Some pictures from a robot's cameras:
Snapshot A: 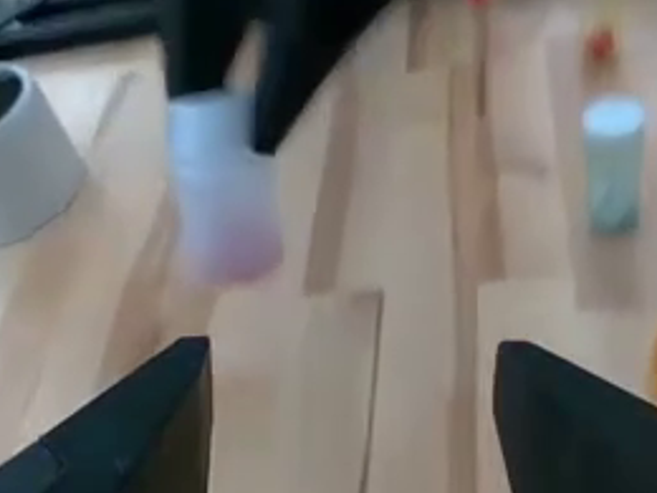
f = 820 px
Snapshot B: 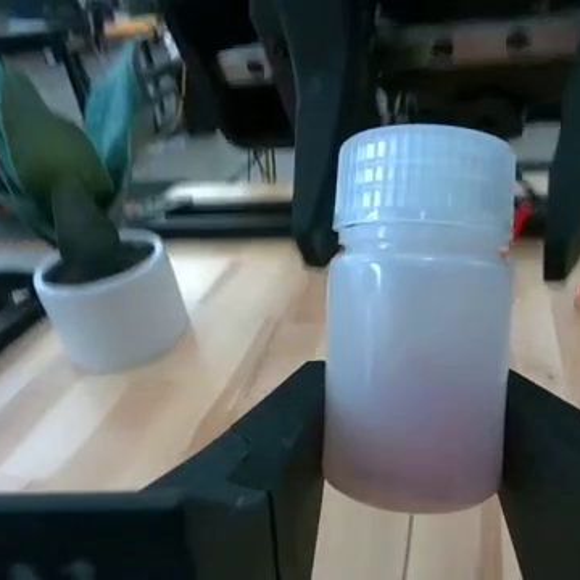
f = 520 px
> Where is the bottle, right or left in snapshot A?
Left.
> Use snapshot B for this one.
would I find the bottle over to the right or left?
Right.
